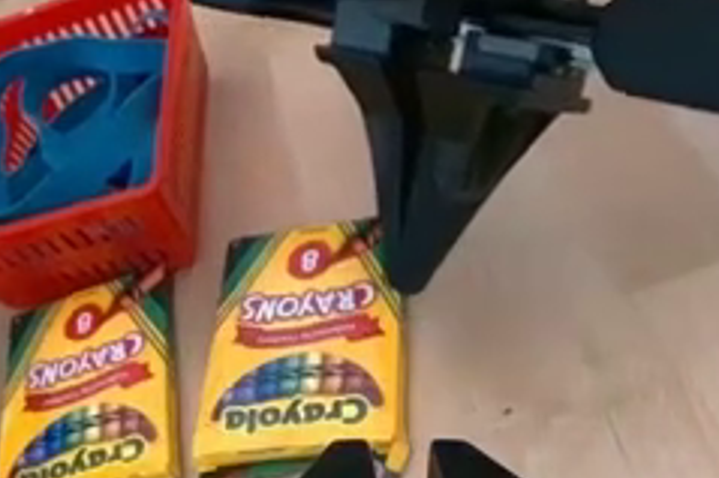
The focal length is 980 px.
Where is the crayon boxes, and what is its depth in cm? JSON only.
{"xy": [230, 383], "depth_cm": 32.0}
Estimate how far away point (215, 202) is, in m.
0.395
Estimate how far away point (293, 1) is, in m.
0.282
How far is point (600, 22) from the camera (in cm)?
23.2
